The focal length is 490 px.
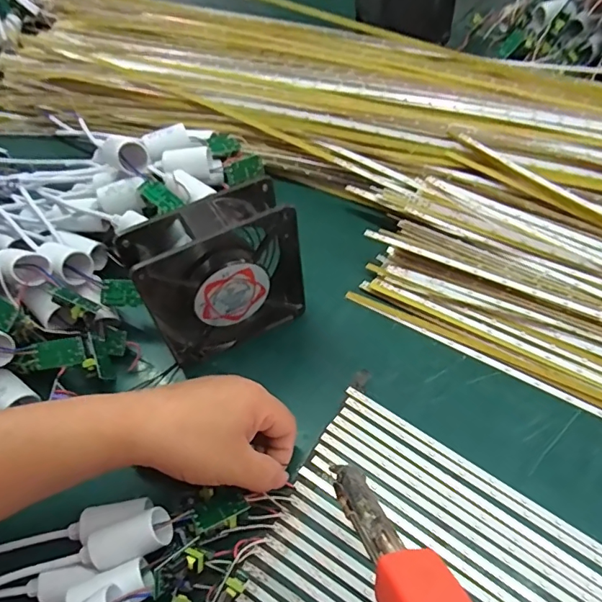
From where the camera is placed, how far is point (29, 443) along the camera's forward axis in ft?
0.847

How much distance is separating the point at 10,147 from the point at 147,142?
236 millimetres

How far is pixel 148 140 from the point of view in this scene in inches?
20.16

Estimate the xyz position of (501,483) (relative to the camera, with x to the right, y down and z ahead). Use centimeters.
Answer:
(14.5, 13.2, 32.7)

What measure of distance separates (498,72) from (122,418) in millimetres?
572

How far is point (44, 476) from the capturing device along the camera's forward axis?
0.266 metres

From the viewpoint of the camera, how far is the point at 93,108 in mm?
615

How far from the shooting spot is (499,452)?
342 millimetres

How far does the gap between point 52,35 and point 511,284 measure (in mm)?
648

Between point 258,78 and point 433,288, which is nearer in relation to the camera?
point 433,288

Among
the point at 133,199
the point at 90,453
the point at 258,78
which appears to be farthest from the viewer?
the point at 258,78

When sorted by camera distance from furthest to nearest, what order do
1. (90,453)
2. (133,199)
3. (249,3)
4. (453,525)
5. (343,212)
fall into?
(249,3)
(343,212)
(133,199)
(453,525)
(90,453)

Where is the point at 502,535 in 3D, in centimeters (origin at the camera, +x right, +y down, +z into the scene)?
(13.7, 15.9, 30.2)

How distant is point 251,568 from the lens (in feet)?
0.979

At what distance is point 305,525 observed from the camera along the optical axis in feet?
1.036

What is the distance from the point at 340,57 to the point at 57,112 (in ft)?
1.106

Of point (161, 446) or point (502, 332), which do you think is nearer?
point (161, 446)

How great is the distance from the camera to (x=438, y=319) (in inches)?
16.43

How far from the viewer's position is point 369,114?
1.731 ft

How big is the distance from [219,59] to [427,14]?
280mm

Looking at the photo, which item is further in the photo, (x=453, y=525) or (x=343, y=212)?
(x=343, y=212)

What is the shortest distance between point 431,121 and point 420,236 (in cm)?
13.6

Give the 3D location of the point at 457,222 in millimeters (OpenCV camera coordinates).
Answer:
(134, -63, 426)
